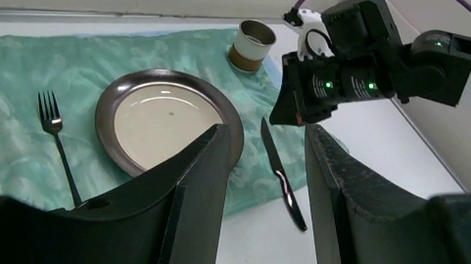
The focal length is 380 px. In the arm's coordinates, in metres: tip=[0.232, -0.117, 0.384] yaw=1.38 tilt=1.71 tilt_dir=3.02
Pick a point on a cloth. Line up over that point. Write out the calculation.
Cloth: at (10, 156)
Where the gripper would land: below the picture
Gap right in the picture: about -0.181 m
Gap up in the picture: about 0.183 m
Picture right, in the arm's axes = (cos(yaw), sin(yaw)) = (cos(1.38), sin(1.38)) = (0.190, 0.982)
Picture up, in the arm's axes = (-sin(yaw), cos(yaw)) = (-0.982, 0.190)
Move = gap right * picture right + gap up * picture up = -0.181 * (0.190, 0.982) + 0.183 * (-0.982, 0.190) = (-0.214, -0.143) m
Goal = tip + move = (0.232, -0.117) + (-0.214, -0.143) = (0.018, -0.260) m
Distance to move = sqrt((-0.214)^2 + (-0.143)^2) = 0.257 m
Lined up before moving (within 0.02 m)? 0.257 >= 0.02, so no
